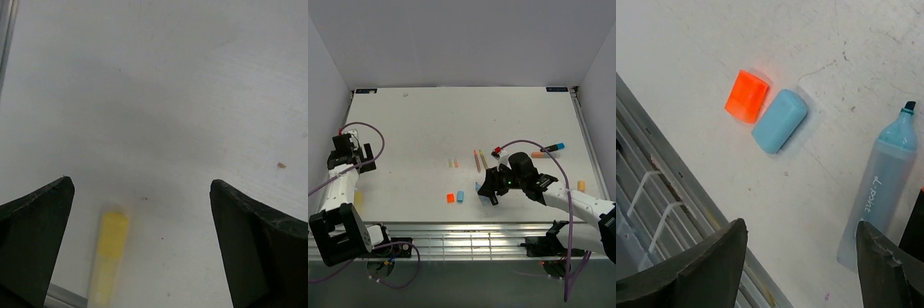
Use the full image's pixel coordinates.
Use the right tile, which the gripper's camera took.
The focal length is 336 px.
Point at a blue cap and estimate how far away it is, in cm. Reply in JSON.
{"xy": [779, 121], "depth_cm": 21.6}
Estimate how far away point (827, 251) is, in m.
0.22
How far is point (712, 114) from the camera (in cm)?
27.5
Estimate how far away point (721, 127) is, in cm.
27.1
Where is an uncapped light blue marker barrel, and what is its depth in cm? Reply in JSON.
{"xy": [887, 185], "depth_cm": 18.4}
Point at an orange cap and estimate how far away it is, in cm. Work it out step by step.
Location: (747, 96)
Edges: (738, 119), (756, 76)
Span in the image = sqrt((756 - 738)^2 + (119 - 76)^2) = 47 px
True span: about 3.3 cm
Distance = focal length * true span / span in the image = 336 * 3.3 / 47 = 23.6 cm
